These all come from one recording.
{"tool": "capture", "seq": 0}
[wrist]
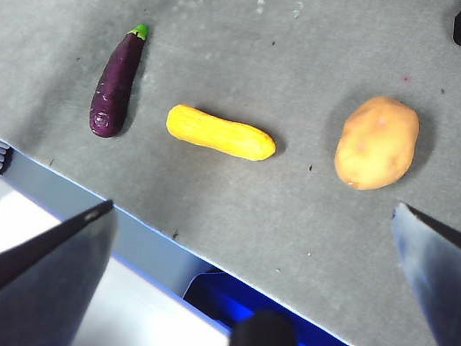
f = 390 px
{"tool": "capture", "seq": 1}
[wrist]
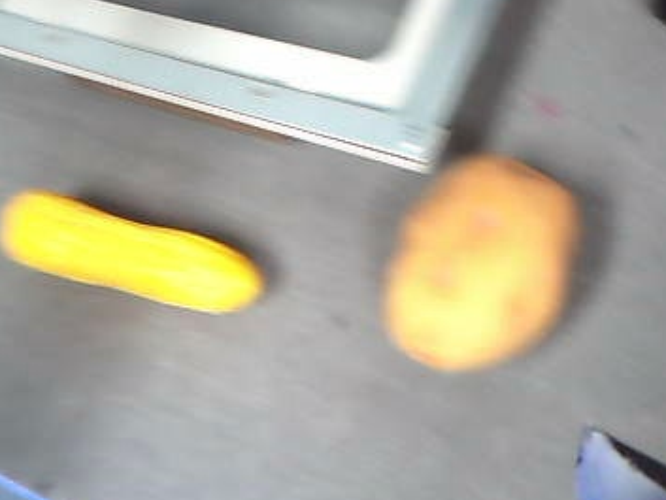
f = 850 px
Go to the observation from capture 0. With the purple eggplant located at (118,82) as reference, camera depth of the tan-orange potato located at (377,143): closer.
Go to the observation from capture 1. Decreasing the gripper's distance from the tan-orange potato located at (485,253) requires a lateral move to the right.
